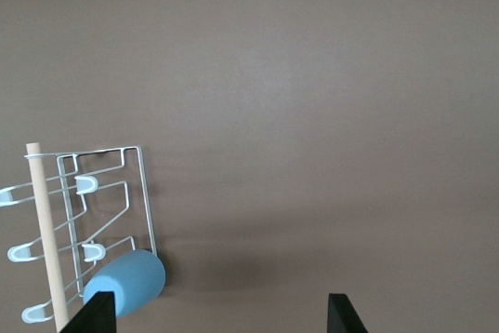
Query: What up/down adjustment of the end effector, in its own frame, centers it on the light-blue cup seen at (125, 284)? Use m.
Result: 0.106 m down
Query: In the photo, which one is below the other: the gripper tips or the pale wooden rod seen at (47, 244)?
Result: The gripper tips
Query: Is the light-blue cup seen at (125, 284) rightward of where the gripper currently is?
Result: No
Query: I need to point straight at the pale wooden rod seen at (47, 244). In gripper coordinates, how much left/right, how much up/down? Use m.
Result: 0.213 m to the left; 0.049 m down
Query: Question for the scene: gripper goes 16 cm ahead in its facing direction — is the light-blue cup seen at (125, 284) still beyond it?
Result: Yes
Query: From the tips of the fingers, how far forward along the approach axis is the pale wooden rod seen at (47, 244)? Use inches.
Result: 9.2 in
